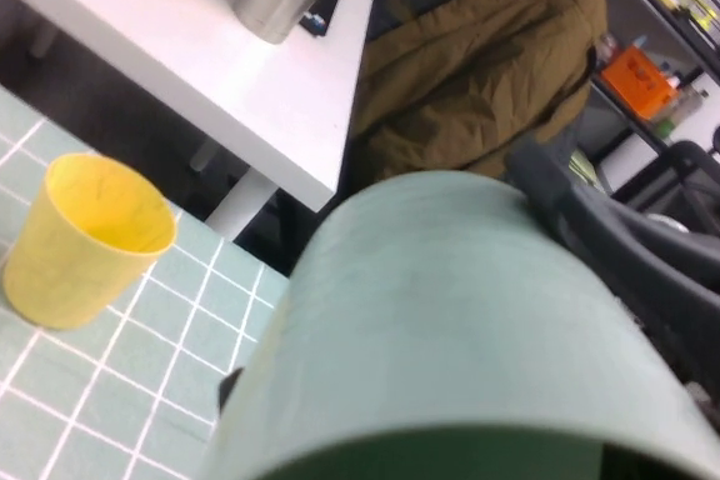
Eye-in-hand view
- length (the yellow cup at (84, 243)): 4.0 inches
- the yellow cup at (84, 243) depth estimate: 15.4 inches
